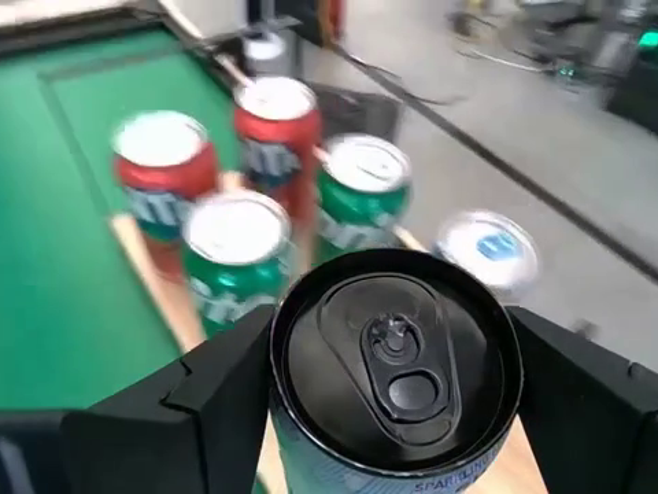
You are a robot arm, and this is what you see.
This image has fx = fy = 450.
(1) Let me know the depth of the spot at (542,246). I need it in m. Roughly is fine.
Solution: 1.7m
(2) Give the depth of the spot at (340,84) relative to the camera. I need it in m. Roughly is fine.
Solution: 2.3m
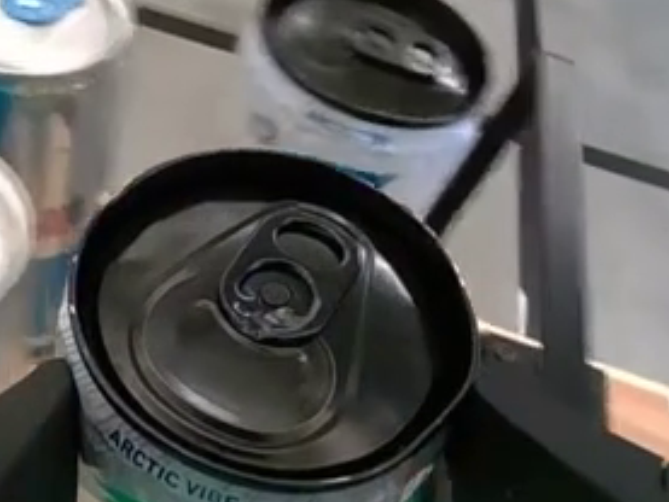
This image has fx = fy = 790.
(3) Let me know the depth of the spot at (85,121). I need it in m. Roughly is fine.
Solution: 0.2m
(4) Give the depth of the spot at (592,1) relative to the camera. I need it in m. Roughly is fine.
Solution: 2.2m
